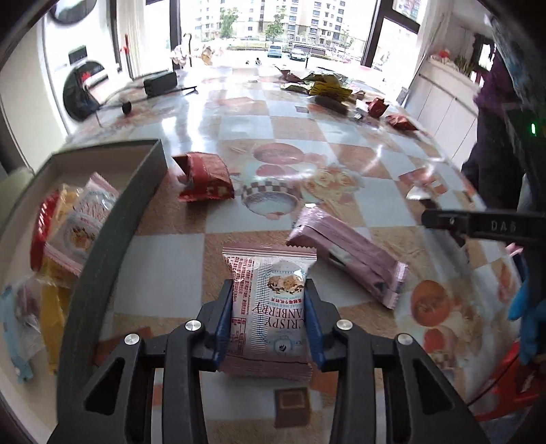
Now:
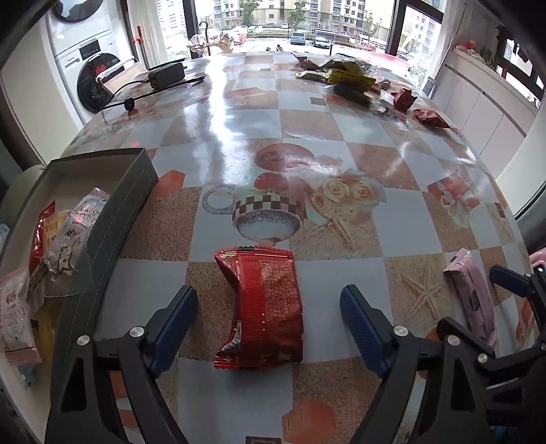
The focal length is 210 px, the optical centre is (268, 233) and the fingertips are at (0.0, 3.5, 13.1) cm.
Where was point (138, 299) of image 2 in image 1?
[158, 270]
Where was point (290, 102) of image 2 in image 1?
[278, 110]
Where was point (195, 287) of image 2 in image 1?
[214, 253]
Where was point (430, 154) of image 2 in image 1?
[401, 152]
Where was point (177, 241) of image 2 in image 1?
[193, 219]
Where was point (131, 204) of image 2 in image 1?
[147, 189]
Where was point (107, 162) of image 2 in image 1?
[115, 155]
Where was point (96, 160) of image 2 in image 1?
[104, 152]
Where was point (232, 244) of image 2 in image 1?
[244, 218]
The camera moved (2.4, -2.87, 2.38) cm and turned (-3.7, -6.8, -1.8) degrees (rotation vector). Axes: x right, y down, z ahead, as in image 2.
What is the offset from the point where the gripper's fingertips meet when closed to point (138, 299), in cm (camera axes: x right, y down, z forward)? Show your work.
Match in image 1: (158, 270)
Lens distortion: too large to triangulate
Depth ≈ 11.4 cm
Right of the camera ≈ -8.6 cm
Down from the camera ≈ 4.3 cm
From the fingertips = (right, down, depth) − fingertips = (-8.6, 4.3, 11.4) − (0.0, 3.5, 13.1) = (-8.6, 0.8, -1.7) cm
Between the fingers? no
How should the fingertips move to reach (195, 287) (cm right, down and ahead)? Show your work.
Match in image 1: (214, 253)
Lens distortion: too large to triangulate
Depth ≈ 11.9 cm
Right of the camera ≈ -4.4 cm
Down from the camera ≈ 3.3 cm
From the fingertips = (right, down, depth) − fingertips = (-4.4, 3.3, 11.9) − (0.0, 3.5, 13.1) = (-4.4, -0.2, -1.2) cm
Between the fingers? maybe
